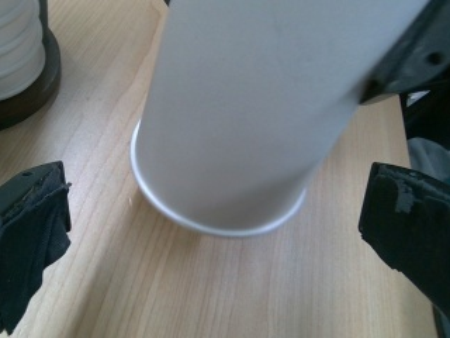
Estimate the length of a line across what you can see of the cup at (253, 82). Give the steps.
Actual size ≈ 6.2 cm
Endpoints: (165, 27), (338, 135)
Size in pixels = √((338 - 165)² + (135 - 27)²) = 204 px
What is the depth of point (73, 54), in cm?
21.4
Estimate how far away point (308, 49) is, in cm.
7.2
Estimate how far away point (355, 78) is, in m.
0.077
